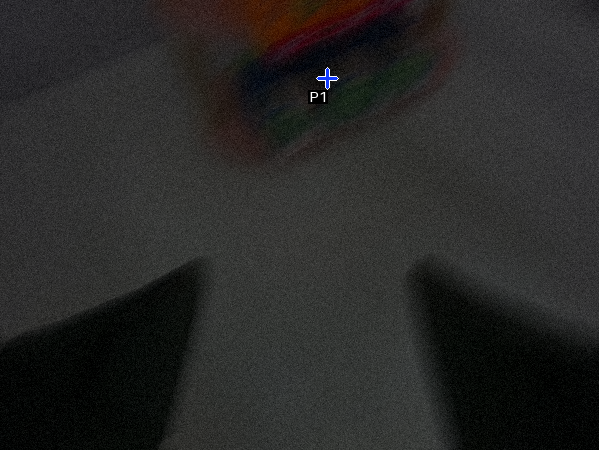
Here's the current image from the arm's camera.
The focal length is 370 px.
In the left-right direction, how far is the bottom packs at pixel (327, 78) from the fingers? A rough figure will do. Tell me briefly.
0.02m to the right or so.
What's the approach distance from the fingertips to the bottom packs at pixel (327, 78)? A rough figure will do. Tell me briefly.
The bottom packs at pixel (327, 78): 0.31m.
